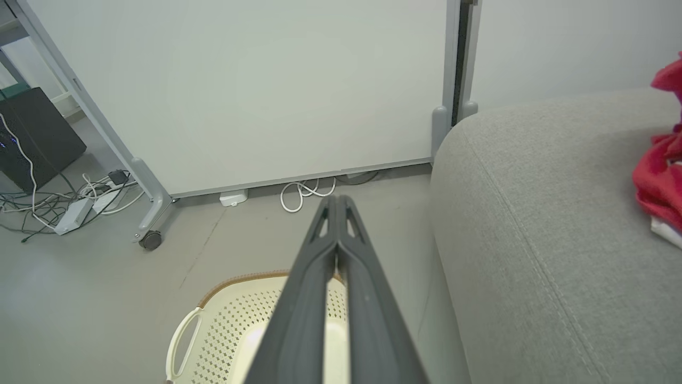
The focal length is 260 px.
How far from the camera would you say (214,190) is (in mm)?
911

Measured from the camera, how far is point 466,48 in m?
0.62

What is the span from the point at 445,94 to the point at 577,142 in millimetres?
438

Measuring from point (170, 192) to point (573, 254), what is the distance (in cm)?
108.3

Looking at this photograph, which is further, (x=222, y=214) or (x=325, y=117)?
(x=222, y=214)

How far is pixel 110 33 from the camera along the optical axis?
0.60 m

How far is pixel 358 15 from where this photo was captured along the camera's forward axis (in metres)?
0.58

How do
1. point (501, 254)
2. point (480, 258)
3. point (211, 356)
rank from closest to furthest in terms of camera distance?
1. point (501, 254)
2. point (480, 258)
3. point (211, 356)

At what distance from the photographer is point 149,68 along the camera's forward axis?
2.148 feet

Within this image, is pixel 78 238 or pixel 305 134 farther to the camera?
pixel 78 238

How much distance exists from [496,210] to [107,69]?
3.059 feet

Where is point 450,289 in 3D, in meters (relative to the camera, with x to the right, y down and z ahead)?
(0.181, 0.162, 0.420)

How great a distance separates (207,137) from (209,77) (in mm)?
185

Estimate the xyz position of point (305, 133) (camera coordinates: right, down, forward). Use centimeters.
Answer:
(-10.0, -16.8, 77.0)

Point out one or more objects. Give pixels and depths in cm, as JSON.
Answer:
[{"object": "power strip", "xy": [74, 214], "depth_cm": 105.3}]

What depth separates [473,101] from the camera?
701 millimetres

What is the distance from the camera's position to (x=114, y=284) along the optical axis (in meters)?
0.75

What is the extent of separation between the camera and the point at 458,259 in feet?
1.20
